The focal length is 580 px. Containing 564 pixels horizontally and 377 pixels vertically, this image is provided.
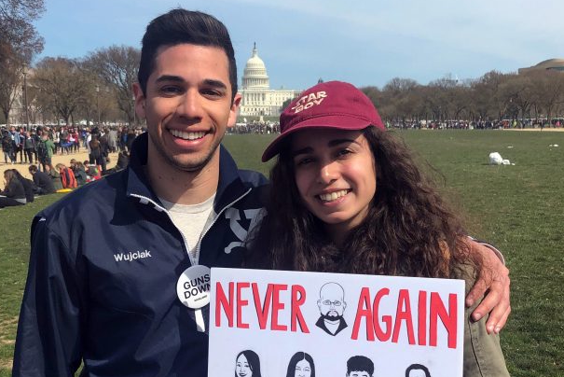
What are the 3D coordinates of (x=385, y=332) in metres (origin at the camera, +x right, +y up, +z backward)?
(0.36, -0.50, -2.01)

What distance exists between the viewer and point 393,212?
2.44m

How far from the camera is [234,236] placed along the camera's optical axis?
8.11ft

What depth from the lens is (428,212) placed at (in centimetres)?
244

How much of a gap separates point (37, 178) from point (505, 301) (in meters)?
21.2

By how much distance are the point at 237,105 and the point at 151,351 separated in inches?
47.1

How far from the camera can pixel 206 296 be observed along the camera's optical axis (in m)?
2.27

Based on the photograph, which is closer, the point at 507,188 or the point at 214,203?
the point at 214,203

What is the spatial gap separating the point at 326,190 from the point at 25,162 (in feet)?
123

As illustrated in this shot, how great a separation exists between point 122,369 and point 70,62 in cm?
7248

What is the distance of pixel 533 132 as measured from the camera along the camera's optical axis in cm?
7183

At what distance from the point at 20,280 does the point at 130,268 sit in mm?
8354

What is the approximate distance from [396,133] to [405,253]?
0.58 m

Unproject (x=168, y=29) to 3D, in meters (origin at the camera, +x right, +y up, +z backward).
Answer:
(-0.47, 0.66, -2.38)

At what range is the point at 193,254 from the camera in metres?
2.36

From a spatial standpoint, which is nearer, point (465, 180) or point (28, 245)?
point (28, 245)

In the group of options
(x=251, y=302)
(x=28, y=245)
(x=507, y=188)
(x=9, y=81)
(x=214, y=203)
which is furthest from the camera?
(x=9, y=81)

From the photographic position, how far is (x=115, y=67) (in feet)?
229

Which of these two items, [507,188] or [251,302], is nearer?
[251,302]

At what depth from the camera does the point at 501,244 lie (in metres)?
10.8

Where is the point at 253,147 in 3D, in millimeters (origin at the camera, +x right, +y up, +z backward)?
(-2333, 3265, -46452)

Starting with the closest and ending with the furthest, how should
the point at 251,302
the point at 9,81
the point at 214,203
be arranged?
the point at 251,302, the point at 214,203, the point at 9,81

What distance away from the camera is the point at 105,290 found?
7.26 ft
